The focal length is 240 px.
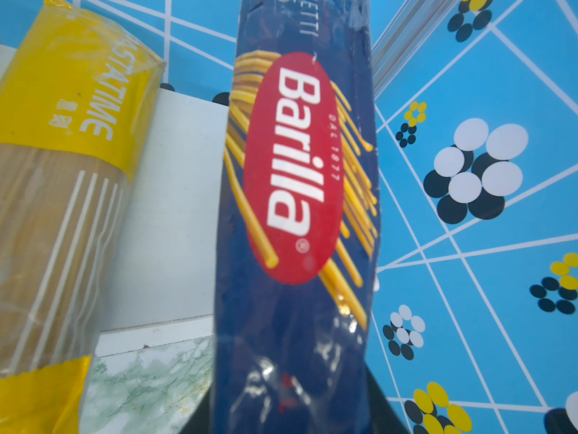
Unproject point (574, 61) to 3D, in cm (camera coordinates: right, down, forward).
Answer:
(25.7, -13.2, 21.3)

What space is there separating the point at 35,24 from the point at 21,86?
6.7cm

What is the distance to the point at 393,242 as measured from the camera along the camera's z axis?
1.247 ft

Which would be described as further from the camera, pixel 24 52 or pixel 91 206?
pixel 24 52

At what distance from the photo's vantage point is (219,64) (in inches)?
12.11

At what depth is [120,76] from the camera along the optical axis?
0.177 meters

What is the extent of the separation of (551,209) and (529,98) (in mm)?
107

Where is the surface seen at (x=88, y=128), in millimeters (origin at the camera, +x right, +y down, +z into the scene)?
(-120, -50, 144)

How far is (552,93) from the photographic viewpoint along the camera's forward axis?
0.227 metres

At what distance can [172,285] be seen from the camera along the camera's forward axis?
0.159 meters

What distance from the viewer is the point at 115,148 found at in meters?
0.150

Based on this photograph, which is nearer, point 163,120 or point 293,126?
point 293,126

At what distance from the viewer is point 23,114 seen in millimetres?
133

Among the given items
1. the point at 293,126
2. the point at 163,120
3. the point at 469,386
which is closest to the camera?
the point at 293,126

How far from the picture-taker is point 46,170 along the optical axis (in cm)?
12.4

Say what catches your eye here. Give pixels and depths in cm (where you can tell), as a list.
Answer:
- dark blue Barilla pack (297, 225)
- yellow pack (35, 188): 11.8 cm
- white shelf (177, 188): 19.0 cm

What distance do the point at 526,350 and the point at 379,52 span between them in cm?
38.0

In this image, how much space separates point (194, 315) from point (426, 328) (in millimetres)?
327
